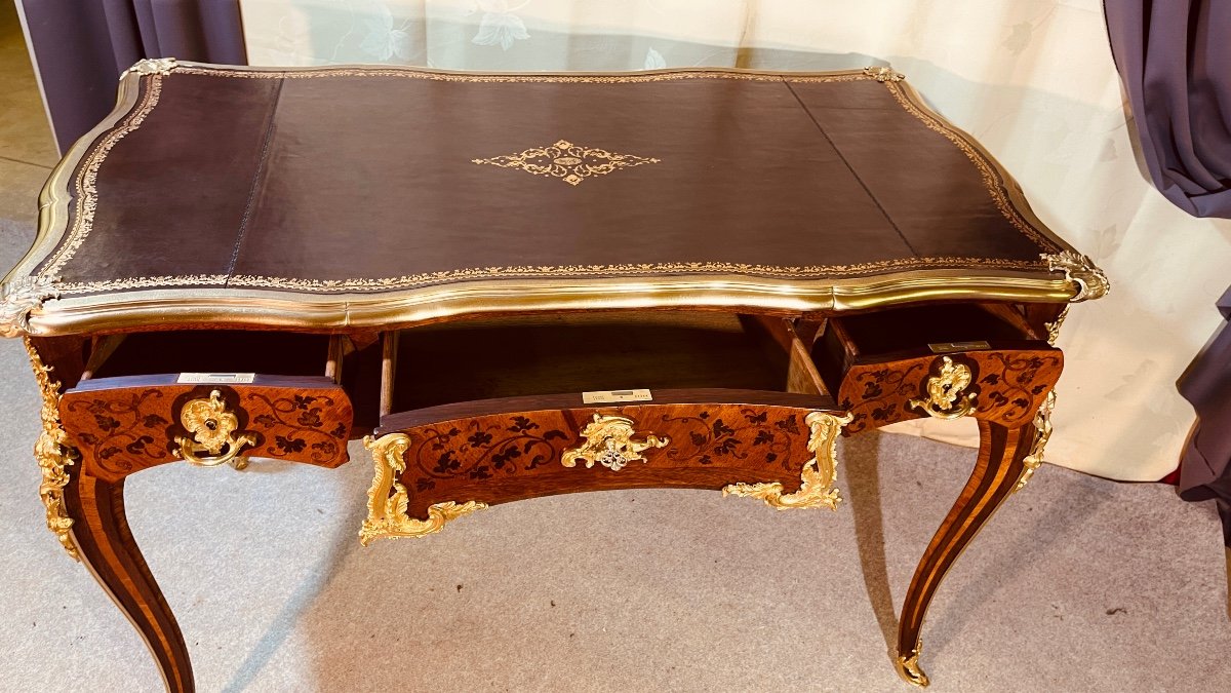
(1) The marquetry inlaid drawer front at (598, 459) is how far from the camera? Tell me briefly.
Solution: Approximately 4.6 ft.
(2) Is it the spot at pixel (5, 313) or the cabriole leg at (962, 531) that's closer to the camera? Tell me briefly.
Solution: Pretty sure it's the spot at pixel (5, 313).
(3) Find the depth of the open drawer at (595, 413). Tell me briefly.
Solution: 4.4 ft, roughly.
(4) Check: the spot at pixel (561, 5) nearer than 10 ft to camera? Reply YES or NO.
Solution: YES
